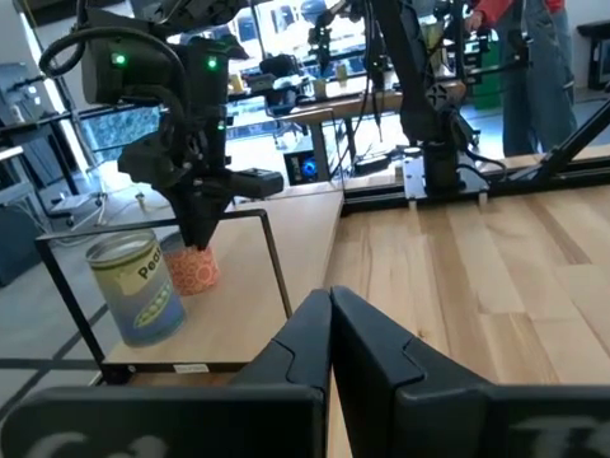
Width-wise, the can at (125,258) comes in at 6.2 cm.
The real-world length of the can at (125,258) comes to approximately 11.1 cm.
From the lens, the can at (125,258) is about 37.2 cm away.
